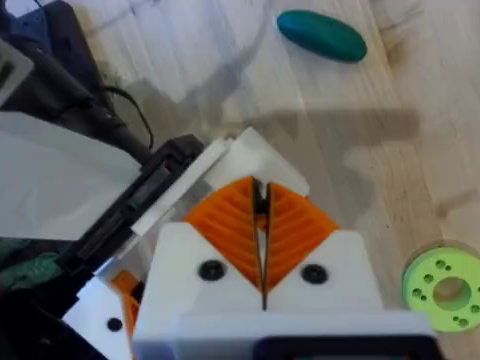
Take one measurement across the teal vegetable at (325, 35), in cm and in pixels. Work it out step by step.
True size ≈ 8.9 cm
Opposite edges: (277, 20), (366, 49)
Apparent size = √((366 − 277)² + (49 − 20)²) = 94 px
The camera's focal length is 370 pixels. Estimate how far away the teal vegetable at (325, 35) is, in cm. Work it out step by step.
Depth = focal length × true size ÷ apparent size = 370 × 8.9 ÷ 94 = 35.0 cm
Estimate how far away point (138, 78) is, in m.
0.392
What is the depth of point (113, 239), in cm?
21.2
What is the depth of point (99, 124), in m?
0.213
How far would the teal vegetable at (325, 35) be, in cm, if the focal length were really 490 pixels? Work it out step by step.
Depth = focal length × true size ÷ apparent size = 490 × 8.9 ÷ 94 = 46.4 cm
